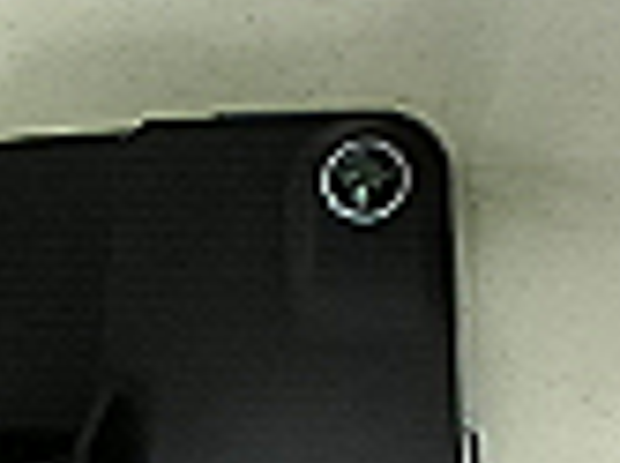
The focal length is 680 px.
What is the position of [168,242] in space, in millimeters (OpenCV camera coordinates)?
(-95, 7, 443)

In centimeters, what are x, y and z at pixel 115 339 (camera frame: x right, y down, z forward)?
(-12.8, 7.2, 42.9)

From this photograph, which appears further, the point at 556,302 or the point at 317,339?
the point at 556,302

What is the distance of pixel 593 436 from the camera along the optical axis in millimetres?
681

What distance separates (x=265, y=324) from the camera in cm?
42.7

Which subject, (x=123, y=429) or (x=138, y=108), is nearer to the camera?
(x=123, y=429)

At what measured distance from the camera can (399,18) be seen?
768 millimetres

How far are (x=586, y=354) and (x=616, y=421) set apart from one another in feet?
0.220

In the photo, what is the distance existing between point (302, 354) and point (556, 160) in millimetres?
421

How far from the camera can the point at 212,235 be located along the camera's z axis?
44.2 centimetres

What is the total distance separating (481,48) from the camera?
0.755 meters

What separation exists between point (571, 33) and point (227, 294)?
1.663 feet

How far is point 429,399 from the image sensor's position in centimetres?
41.6

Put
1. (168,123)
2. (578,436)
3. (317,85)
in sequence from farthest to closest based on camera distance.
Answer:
(317,85)
(578,436)
(168,123)

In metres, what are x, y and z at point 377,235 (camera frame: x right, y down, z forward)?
(0.040, 0.003, 0.435)

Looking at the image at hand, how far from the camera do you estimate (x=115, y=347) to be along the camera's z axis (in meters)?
0.428

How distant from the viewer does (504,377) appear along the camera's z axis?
2.283 feet

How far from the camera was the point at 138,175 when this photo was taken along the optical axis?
45.7cm

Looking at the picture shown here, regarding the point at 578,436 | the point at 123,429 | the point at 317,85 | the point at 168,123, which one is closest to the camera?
the point at 123,429

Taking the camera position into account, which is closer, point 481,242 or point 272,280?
point 272,280

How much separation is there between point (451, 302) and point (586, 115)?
0.389 meters

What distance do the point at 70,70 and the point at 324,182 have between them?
0.494 meters

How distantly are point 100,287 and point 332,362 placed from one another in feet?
0.555
